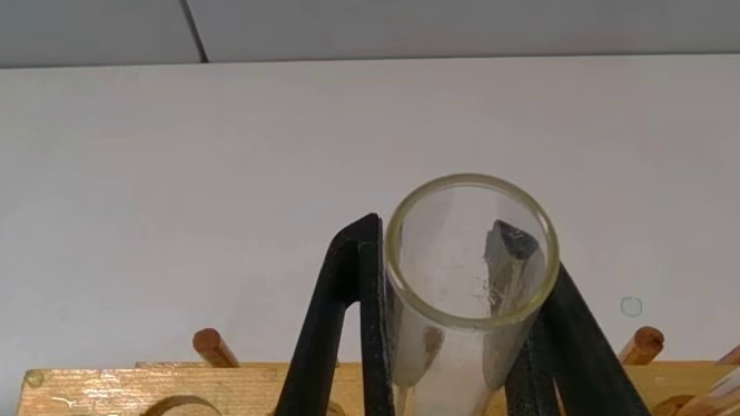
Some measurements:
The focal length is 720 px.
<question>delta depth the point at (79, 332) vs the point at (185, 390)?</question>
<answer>Around 11.1 centimetres</answer>
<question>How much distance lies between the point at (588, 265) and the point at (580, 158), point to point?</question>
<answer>Around 5.4 centimetres</answer>
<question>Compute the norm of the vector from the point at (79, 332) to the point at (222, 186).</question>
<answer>Around 8.6 centimetres</answer>
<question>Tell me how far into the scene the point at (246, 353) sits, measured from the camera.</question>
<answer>Around 27.7 centimetres</answer>
